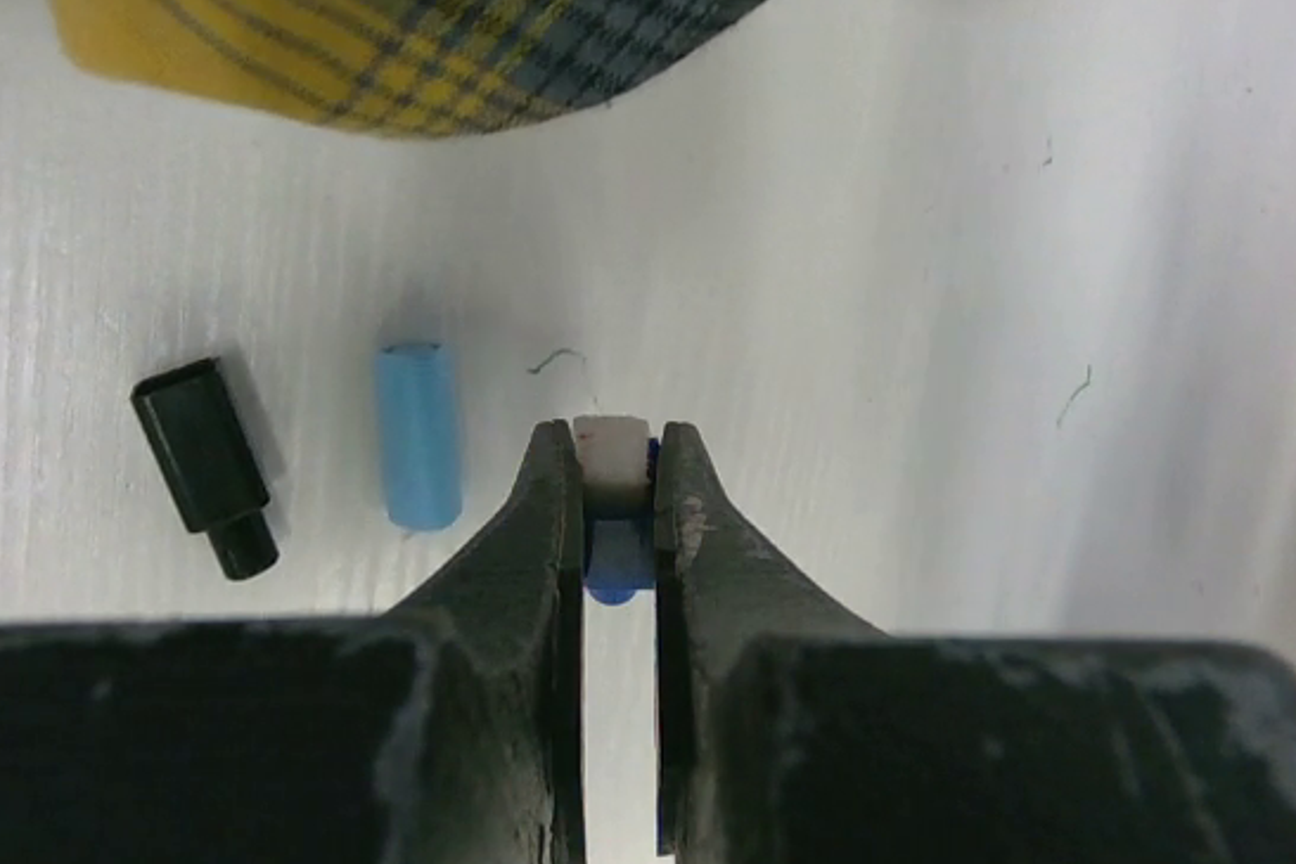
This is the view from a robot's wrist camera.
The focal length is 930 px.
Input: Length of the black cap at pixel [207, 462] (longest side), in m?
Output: 0.035 metres
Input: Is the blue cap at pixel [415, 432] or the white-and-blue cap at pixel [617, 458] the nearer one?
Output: The white-and-blue cap
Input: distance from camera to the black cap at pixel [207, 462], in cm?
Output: 13.7 centimetres
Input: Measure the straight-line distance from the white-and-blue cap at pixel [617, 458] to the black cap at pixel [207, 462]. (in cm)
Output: 6.2 centimetres
